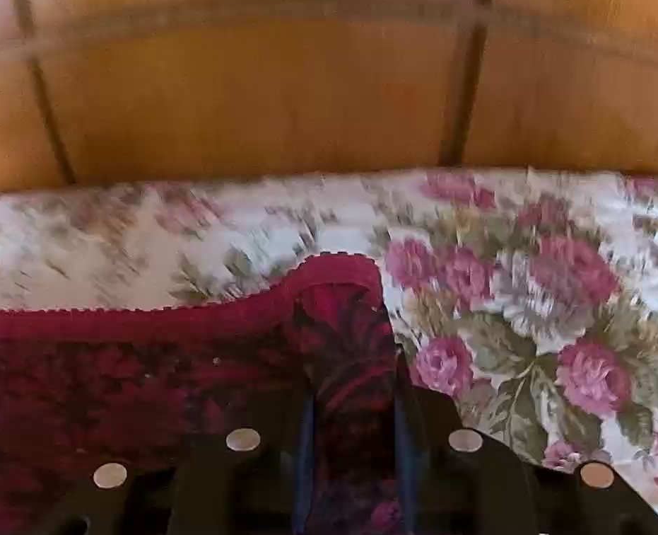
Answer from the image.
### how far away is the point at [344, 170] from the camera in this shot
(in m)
The camera is separated from the point at [344, 170] by 0.417 m.

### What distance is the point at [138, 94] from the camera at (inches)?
The depth of the point at [138, 94] is 13.7 in.

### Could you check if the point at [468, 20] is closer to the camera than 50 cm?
yep

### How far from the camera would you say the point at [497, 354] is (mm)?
The camera is separated from the point at [497, 354] by 247 mm.

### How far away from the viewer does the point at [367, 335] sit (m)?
Relative to the camera, the point at [367, 335] sits at a depth of 0.108 m.

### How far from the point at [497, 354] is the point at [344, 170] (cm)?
Straight-line distance, the point at [344, 170] to the point at [497, 354]: 24.0 cm.

